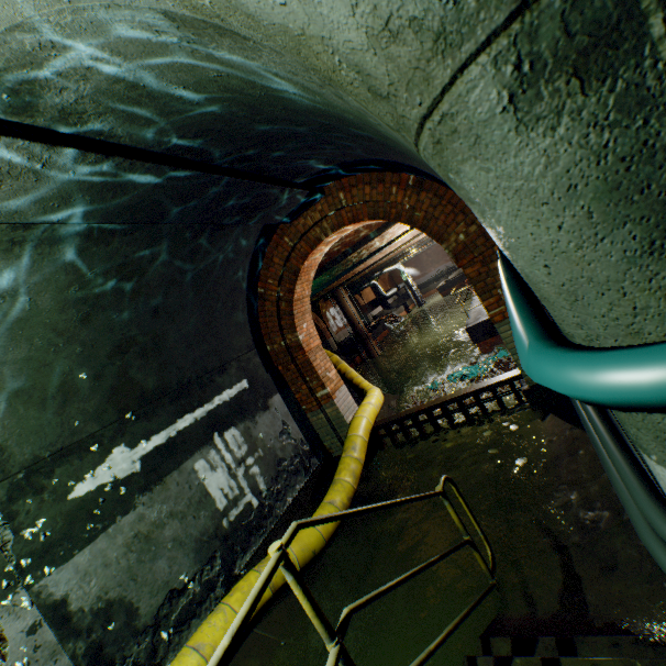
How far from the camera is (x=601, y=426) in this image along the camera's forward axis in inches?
49.5

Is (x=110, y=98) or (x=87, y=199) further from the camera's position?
(x=87, y=199)

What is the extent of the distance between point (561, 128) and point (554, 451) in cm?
470

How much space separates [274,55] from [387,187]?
14.6 feet

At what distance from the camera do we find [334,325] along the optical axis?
30.9m

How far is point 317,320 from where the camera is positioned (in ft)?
94.5

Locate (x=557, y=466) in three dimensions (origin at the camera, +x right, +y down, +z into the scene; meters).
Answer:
(2.55, 1.52, 4.00)

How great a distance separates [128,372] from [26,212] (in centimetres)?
229

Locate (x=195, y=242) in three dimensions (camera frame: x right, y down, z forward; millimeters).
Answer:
(-1793, -1174, 4567)

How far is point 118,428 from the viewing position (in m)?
4.14

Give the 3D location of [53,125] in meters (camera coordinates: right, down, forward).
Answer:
(-1.69, -1.25, 2.12)

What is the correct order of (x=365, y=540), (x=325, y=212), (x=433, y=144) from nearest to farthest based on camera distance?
(x=433, y=144) < (x=365, y=540) < (x=325, y=212)

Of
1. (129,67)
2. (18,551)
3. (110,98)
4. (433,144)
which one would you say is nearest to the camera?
(433,144)

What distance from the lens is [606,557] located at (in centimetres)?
273

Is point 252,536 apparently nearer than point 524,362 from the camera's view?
No

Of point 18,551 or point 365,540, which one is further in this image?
point 365,540

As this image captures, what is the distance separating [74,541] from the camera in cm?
344

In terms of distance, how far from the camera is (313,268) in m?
6.85

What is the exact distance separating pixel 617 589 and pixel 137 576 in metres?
4.37

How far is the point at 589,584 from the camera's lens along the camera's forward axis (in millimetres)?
2687

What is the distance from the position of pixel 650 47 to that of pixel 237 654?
5.32m

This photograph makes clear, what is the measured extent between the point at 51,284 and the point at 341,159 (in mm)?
3288

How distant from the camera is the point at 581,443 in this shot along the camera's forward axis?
390 cm
